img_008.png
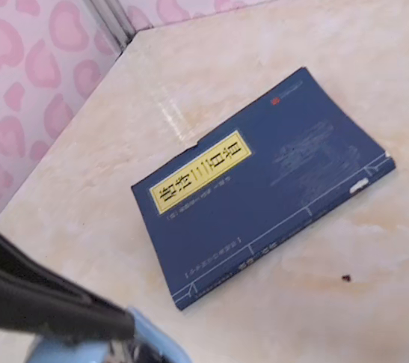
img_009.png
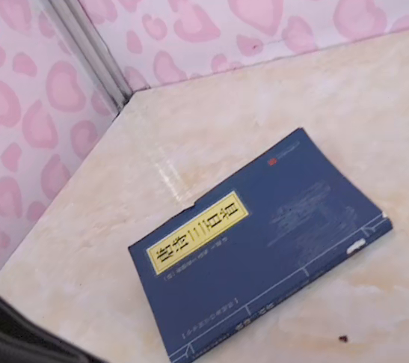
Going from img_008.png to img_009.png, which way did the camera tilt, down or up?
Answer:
Up
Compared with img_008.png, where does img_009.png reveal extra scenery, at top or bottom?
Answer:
Top
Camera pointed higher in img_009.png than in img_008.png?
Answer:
Yes
